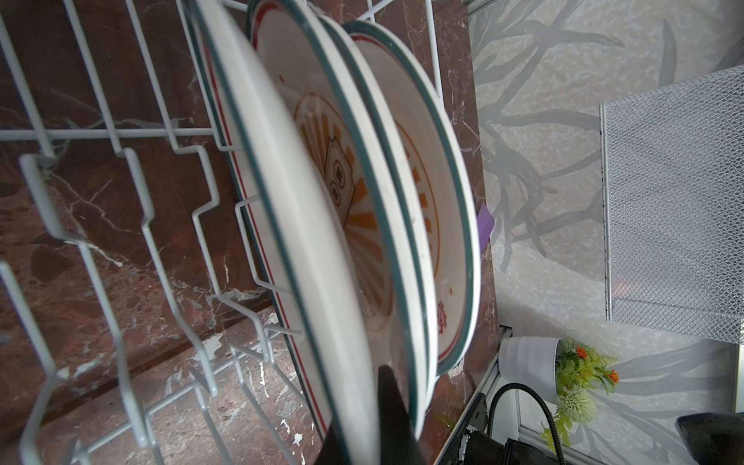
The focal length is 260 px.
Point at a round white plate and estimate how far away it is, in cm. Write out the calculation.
Location: (427, 134)
Opposite edges: (386, 29), (470, 339)
Size in pixels = sqrt((470 - 386)^2 + (339 - 29)^2) = 321 px
Actual size ≈ 12.3 cm
Distance from the camera = focal length * actual size / size in pixels = 260 * 12.3 / 321 = 10.0 cm
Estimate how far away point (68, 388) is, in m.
0.145
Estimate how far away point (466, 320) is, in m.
0.105
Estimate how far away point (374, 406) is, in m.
0.064
